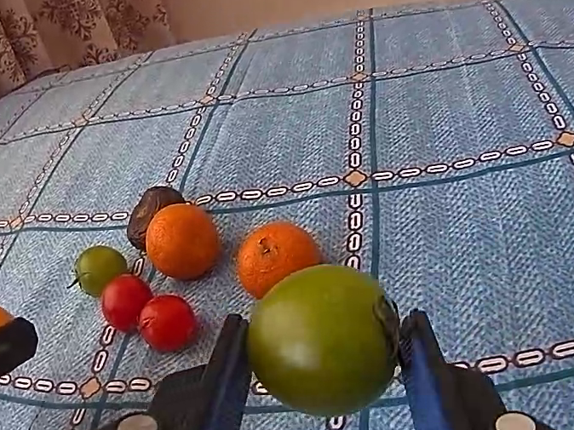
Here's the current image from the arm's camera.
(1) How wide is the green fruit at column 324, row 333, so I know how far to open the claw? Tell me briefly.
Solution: 33 mm wide.
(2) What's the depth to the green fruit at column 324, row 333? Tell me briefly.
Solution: Around 107 mm.
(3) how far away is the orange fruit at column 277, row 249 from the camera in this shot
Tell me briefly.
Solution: Around 238 mm.
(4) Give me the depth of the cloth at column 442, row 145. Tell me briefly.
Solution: Approximately 314 mm.
